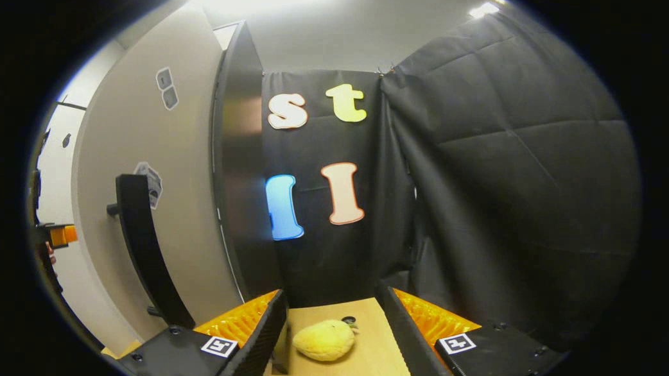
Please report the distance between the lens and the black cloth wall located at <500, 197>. 45.1 cm.
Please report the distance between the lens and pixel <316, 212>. 86.8 cm.
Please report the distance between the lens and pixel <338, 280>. 85.3 cm.
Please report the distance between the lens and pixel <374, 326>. 55.8 cm.
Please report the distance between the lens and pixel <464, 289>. 54.9 cm.
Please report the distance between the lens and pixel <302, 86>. 93.1 cm.
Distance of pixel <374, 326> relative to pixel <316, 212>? 57.9 cm.
